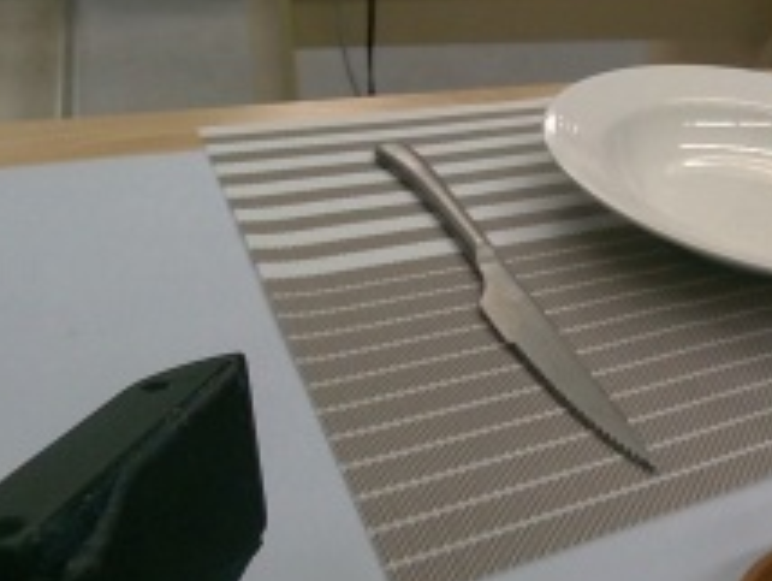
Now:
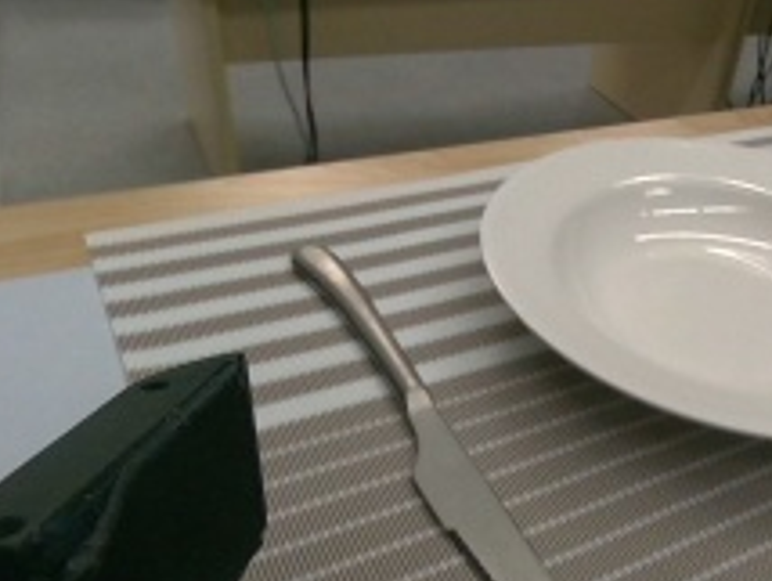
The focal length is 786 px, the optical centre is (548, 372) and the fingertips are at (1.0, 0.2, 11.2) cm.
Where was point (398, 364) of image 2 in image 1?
[468, 229]
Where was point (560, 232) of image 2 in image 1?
[613, 134]
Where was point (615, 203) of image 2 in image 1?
[661, 116]
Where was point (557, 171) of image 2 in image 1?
[610, 87]
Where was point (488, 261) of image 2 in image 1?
[551, 146]
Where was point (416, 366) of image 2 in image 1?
[484, 232]
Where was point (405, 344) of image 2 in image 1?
[474, 217]
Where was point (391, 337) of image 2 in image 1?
[462, 211]
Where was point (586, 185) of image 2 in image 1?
[635, 100]
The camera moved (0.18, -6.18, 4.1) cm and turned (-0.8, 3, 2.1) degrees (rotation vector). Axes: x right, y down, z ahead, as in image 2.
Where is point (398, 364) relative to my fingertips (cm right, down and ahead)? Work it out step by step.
In image 1: (468, 229)
Lens distortion: small
Without the rotation = (468, 229) rotated by (0.8, -3, -2.1) degrees = (420, 220)
Disparity in y = 220 - 364 = -144 px
Pixels from centre = 220 - 372 = -152 px
Depth = (focal length * move down - pixels from centre * move ahead) / disparity = (786 * (-6.18) - (-152) * 4.1) / (-144) = (-4857.48 - (-623.2)) / (-144) = -4234.28 / (-144) = 29.4 cm
Right of the camera = (x - centre x) * depth / focal length = (398 - 548) * 29.4 / 786 = -5.6 cm
Down from the camera = (y - centre y) * depth / focal length = (364 - 372) * 29.4 / 786 = -0.3 cm
Offset = (right, down, depth) - fingertips = (-5.6, -0.3, 29.4) - (1.0, 0.2, 11.2) = (-6.6, -0.5, 18.2) cm
Would the fingertips close on that exact spot? no
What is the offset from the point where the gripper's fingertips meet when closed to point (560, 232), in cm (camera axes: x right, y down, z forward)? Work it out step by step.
In image 1: (613, 134)
Lens distortion: small
Without the rotation = (613, 134) rotated by (0.8, -3, -2.1) degrees = (563, 121)
Disparity in y = 121 - 232 = -111 px
Pixels from centre = 121 - 372 = -251 px
Depth = (focal length * move down - pixels from centre * move ahead) / disparity = (786 * (-6.18) - (-251) * 4.1) / (-111) = (-4857.48 - (-1029.1)) / (-111) = -3828.38 / (-111) = 34.5 cm
Right of the camera = (x - centre x) * depth / focal length = (560 - 548) * 34.5 / 786 = 0.5 cm
Down from the camera = (y - centre y) * depth / focal length = (232 - 372) * 34.5 / 786 = -6.1 cm
Offset = (right, down, depth) - fingertips = (0.5, -6.1, 34.5) - (1.0, 0.2, 11.2) = (-0.5, -6.3, 23.3) cm
Would the fingertips close on that exact spot? no
